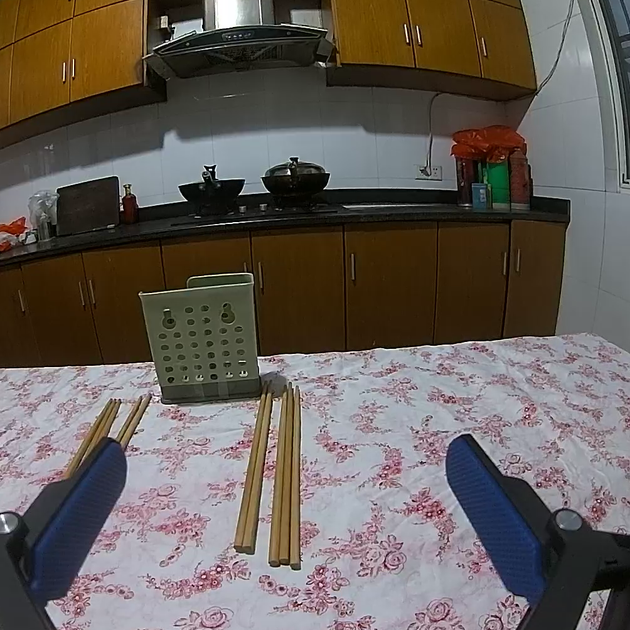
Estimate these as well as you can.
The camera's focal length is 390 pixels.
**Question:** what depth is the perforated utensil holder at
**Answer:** 44.2 cm.

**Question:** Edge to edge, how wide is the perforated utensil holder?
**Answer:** Close to 12.9 cm.

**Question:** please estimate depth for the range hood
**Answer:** 133.7 cm, roughly.

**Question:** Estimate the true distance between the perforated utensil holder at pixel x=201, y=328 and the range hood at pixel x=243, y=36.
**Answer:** About 159.7 cm apart.

